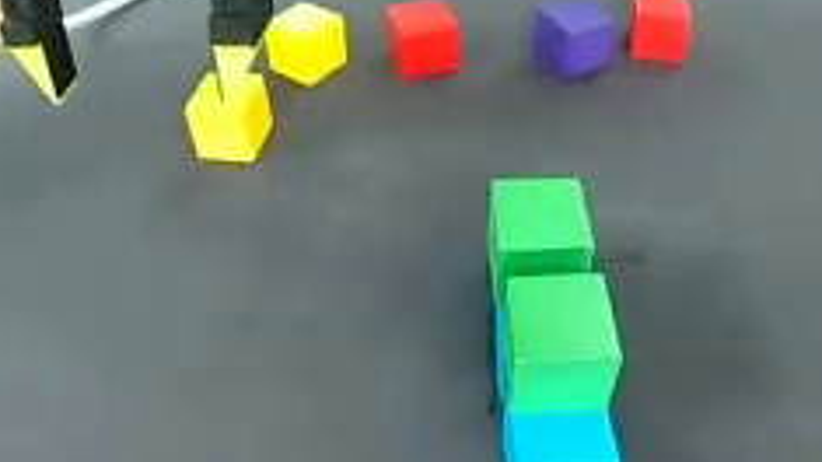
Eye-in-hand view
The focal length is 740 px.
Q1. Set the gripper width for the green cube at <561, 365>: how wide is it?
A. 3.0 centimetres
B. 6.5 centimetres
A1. A

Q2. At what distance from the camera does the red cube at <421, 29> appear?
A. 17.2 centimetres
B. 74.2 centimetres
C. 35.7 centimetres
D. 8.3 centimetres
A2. C

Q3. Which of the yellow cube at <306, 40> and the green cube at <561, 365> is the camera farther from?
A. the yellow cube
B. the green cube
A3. A

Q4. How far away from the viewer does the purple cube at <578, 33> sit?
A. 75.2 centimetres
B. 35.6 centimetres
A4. B

